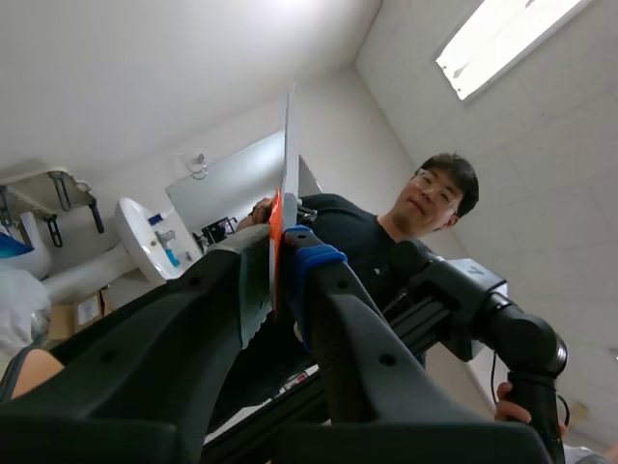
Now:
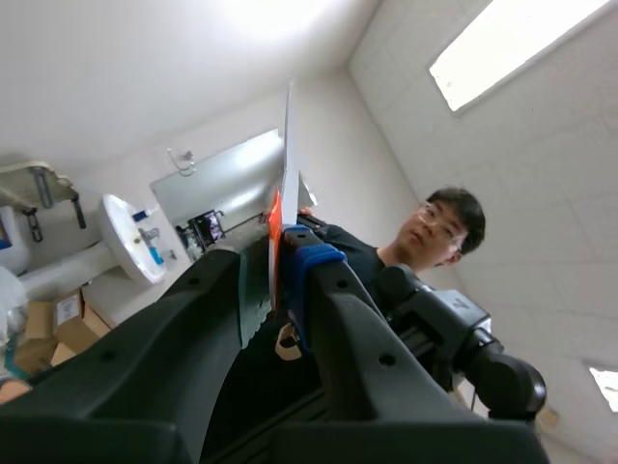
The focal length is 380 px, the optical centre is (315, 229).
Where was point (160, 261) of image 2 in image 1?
[177, 263]
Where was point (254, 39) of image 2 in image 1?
[261, 38]
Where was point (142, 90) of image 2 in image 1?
[154, 93]
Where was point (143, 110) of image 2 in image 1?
[156, 114]
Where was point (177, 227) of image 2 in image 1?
[192, 233]
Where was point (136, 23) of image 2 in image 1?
[147, 26]
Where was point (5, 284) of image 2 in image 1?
[28, 287]
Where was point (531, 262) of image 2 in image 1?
[549, 249]
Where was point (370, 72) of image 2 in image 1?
[377, 69]
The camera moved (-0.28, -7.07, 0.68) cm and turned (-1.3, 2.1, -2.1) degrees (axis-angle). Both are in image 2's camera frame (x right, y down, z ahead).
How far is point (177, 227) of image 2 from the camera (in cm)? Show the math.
In image 1: (192, 233)
Lens distortion: small
Corrected for the turn = (192, 233) rotated by (1.3, -2.1, 2.1) degrees = (176, 220)
Parallax in y = 220 − 227 = -7 px, too small to triangulate
Depth ≈ 251.9 cm
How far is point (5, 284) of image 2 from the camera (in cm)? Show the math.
In image 1: (28, 287)
Lens distortion: small
Corrected for the turn = (28, 287) rotated by (1.3, -2.1, 2.1) degrees = (5, 269)
Parallax in y = 269 − 284 = -15 px
Pixels from centre = 269 − 229 = 40 px
Depth = (focal length × move down − pixels from centre × move ahead) ÷ parallax = (380 × (-7.07) − 40 × 0.68) ÷ (-15) = (-2686.6 − 27.2) ÷ (-15) = -2713.8 ÷ (-15) = 180.9 cm
